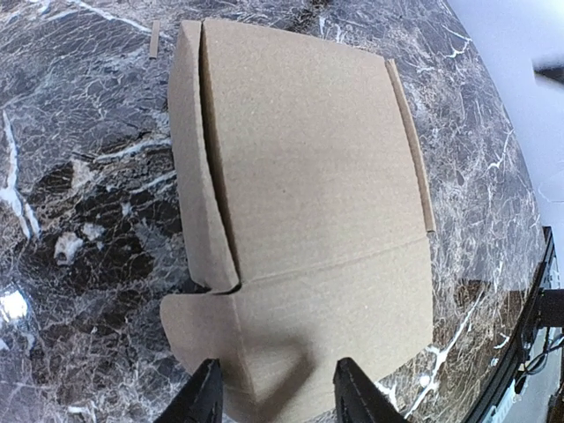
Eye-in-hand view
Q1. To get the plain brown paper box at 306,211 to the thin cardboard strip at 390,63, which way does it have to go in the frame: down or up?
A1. up

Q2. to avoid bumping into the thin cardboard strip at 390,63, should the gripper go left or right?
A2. left

